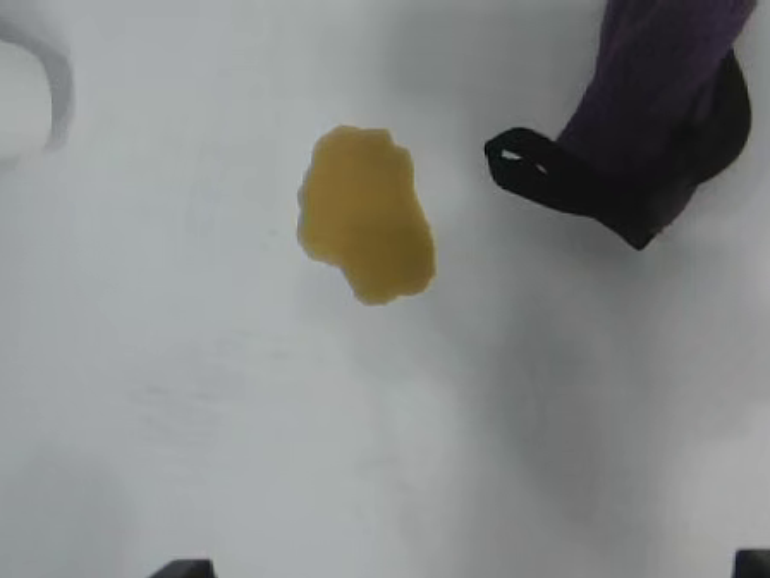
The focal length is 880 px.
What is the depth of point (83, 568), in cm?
46.8
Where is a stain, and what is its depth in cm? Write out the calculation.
Position in the image: (361, 215)
Opposite edges: (337, 129), (383, 304)
Size in the image = √((383 - 337)² + (304 - 129)²) = 181 px
Physical size ≈ 7.1 cm
Depth = focal length × physical size / size in the image = 880 × 7.1 / 181 = 34.5 cm
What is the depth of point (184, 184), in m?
0.401
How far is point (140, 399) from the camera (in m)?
0.431
